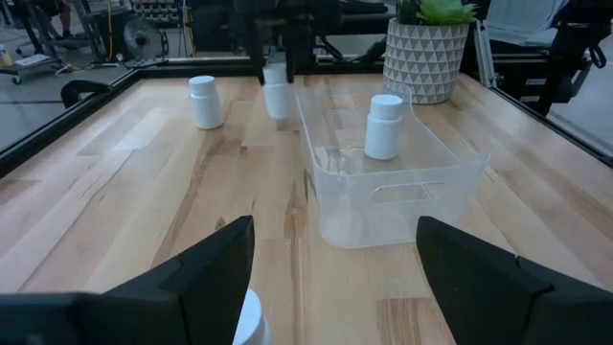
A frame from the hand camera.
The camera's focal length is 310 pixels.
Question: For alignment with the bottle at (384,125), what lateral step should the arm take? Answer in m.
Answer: 0.081 m to the right

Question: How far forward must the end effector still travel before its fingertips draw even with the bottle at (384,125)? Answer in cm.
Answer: 28.1 cm

